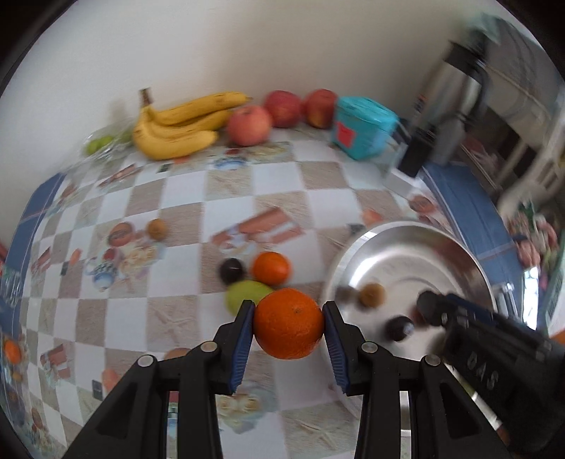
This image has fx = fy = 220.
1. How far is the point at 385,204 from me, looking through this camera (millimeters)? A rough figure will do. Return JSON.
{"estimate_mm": 273}
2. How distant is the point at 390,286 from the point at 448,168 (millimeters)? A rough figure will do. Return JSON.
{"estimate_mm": 332}
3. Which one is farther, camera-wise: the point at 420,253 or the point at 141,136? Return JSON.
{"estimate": "point at 141,136"}
